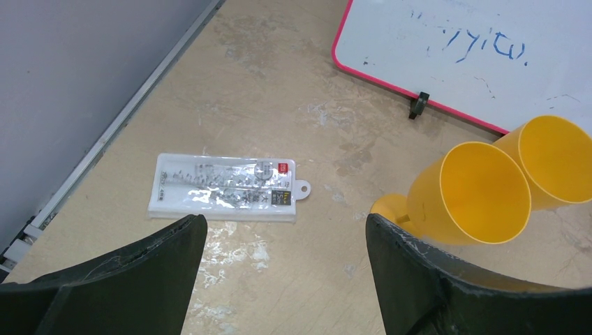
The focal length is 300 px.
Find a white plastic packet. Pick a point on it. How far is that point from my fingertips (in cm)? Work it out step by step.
Where the fingertips would meet: pixel (284, 221), depth ≈ 14.8 cm
White plastic packet: pixel (227, 188), depth ≈ 37.4 cm
Ahead = object depth - fingertip depth = 37.4 - 14.8 = 22.6 cm
Right of the fingertips ≈ -8.4 cm
Down from the fingertips ≈ -0.2 cm
Straight-line distance = √(ahead² + right² + down²) = √(22.6² + (-8.4)² + (-0.2)²) = 24.1 cm
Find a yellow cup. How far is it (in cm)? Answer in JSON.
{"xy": [547, 146], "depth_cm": 29.7}
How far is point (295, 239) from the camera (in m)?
0.370
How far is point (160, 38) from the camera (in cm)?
43.4
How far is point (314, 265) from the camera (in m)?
0.363
